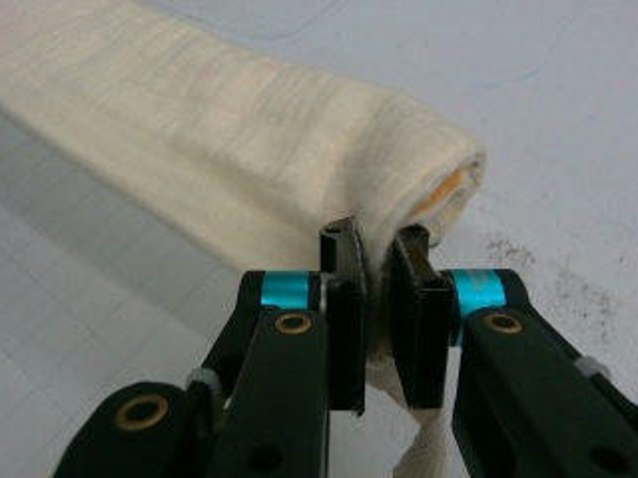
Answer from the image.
Q: how far away is the surface at 184,293 from the camera in this shot
Tell me briefly.
A: About 16.8 cm from the camera.
Q: Which has the lower depth value, the surface at 619,253 or the surface at 294,295? Answer in a sentence.
A: The surface at 294,295 sits closer.
Q: Depth comparison between the surface at 385,413 and the surface at 345,373: which is farther? Tell me briefly.
A: Probably the surface at 385,413.
Q: Please report the distance between the lens and the surface at 483,124. Tell me briefly.
A: 20.7 cm, roughly.
Q: How far from the camera would you say the surface at 28,200 is? Tell me briefly.
A: Close to 20.2 cm.
Q: Estimate the true distance between the surface at 619,253 and the surface at 483,124. Tell me briefly.
A: About 8.3 cm, straight-line.
